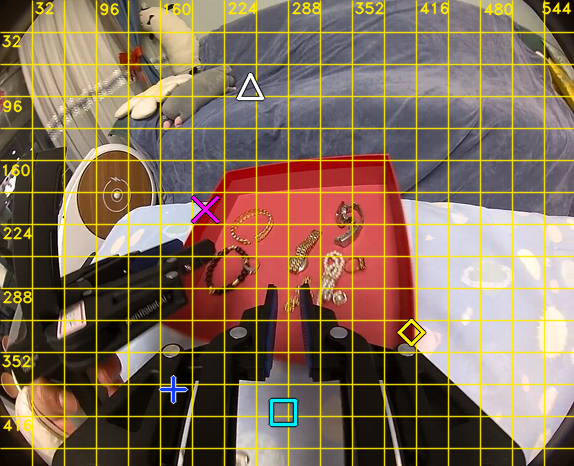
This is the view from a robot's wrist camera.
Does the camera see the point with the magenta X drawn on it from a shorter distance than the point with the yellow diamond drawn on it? no
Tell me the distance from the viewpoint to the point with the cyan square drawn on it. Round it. Along the camera's viewing axis, the point with the cyan square drawn on it is 6 inches out.
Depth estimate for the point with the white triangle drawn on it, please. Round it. The point with the white triangle drawn on it lies at roughly 36 inches from the camera.
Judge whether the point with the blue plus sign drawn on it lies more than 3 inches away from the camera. no
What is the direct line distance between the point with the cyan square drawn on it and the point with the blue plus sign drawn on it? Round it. A straight line from the point with the cyan square drawn on it to the point with the blue plus sign drawn on it would be 6 inches long.
